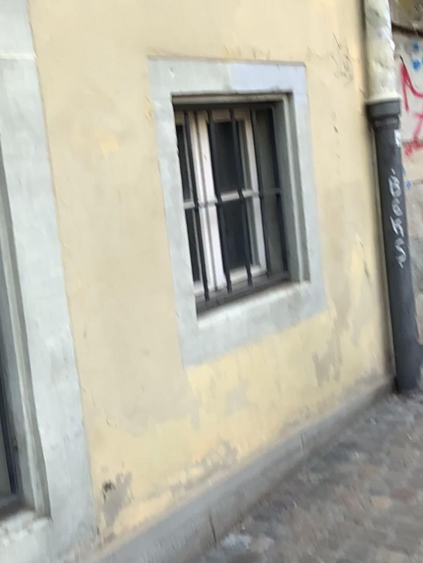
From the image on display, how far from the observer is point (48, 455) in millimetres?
2293

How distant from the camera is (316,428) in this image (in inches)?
139

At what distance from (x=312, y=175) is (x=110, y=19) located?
4.31ft

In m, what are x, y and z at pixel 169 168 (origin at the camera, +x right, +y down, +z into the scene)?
(-0.14, -0.38, 2.77)

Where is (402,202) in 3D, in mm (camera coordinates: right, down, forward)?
(901, -375, 4013)

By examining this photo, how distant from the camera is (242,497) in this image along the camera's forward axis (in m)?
3.05

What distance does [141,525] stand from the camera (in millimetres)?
2599

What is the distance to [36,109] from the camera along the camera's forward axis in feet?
7.41

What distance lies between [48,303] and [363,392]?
6.44 feet

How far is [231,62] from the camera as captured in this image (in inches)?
119

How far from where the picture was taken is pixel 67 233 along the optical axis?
2356 mm

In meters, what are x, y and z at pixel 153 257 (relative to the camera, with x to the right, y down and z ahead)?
(-0.19, -0.08, 2.65)

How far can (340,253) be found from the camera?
3694mm

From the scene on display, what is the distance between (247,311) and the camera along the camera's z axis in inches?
124
